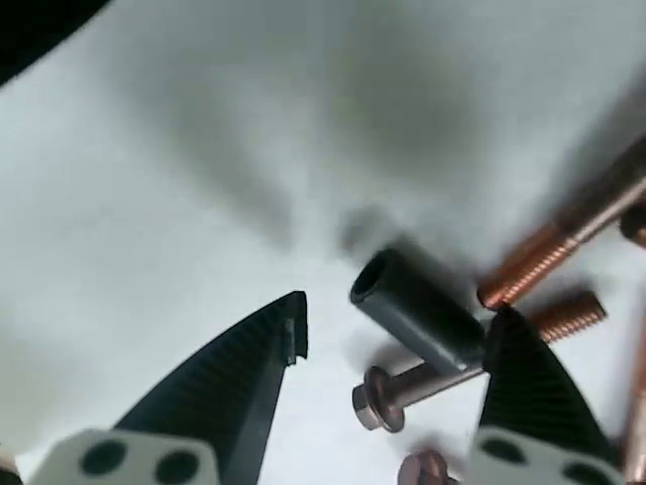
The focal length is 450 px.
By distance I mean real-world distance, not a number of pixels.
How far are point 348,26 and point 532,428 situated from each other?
89 mm

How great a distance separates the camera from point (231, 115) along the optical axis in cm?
11.6

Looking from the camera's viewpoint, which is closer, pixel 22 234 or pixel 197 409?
pixel 197 409

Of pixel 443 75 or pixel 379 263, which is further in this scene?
pixel 379 263

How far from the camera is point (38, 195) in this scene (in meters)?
0.14

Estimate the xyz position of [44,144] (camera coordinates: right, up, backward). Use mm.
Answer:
(-81, 28, -129)

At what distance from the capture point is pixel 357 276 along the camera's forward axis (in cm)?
13.6

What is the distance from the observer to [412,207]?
0.12m

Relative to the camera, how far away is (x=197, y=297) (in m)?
0.15

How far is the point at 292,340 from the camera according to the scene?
0.400ft

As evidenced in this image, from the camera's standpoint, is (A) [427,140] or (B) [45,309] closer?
(A) [427,140]

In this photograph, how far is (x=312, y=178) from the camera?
122 mm

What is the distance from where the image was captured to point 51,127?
126 millimetres

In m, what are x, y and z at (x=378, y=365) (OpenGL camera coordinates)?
(0.016, -0.041, -0.154)

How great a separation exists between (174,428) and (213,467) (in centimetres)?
1.5

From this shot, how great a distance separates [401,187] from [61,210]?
0.10 m

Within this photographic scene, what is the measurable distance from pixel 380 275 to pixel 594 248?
0.06 m
